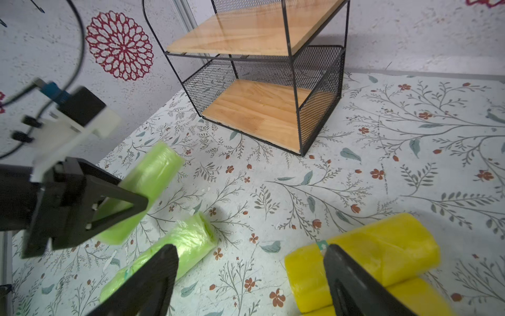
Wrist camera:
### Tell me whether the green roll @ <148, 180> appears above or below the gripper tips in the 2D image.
above

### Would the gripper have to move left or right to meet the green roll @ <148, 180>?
left

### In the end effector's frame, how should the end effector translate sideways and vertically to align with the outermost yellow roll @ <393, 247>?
13.1 centimetres right and 5.5 centimetres down

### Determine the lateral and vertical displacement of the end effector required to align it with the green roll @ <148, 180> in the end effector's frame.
12.8 centimetres left and 3.6 centimetres down

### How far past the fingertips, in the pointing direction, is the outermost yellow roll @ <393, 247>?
4.8 centimetres

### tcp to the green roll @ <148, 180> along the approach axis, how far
11.9 centimetres

